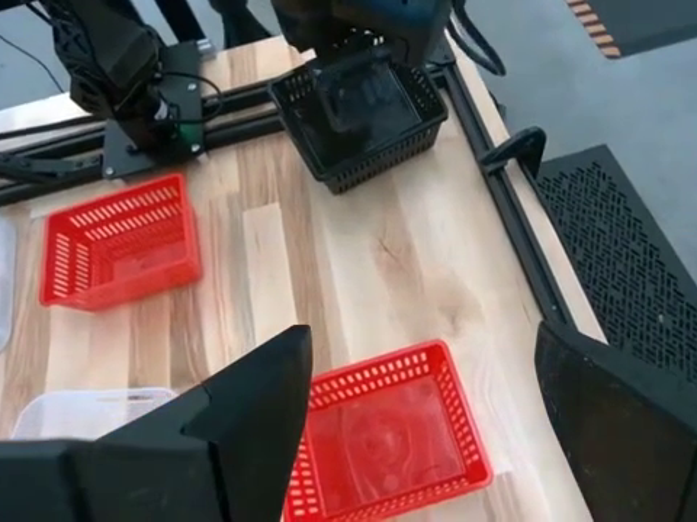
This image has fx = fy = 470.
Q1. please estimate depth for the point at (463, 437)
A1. 36.6 centimetres

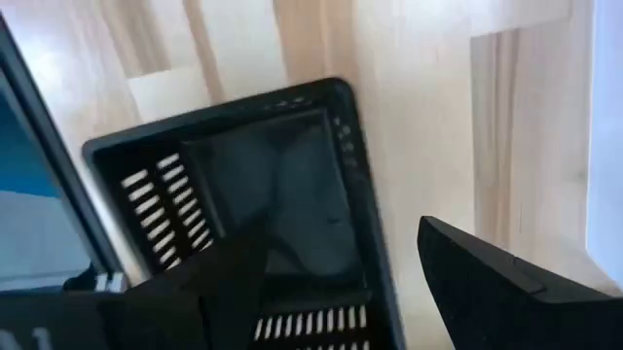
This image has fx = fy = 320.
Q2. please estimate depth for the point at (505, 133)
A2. 16.9 centimetres

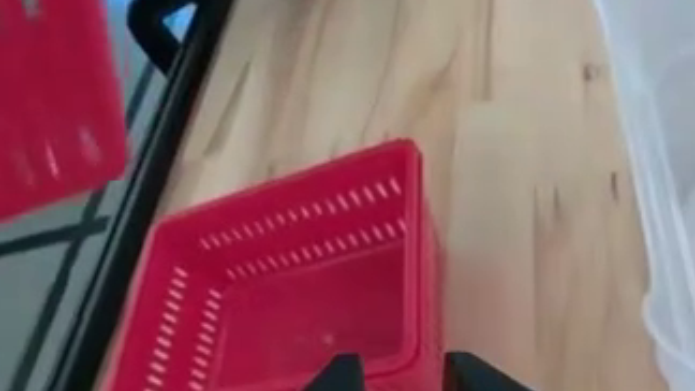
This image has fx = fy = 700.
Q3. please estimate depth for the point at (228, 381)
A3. 35.4 centimetres

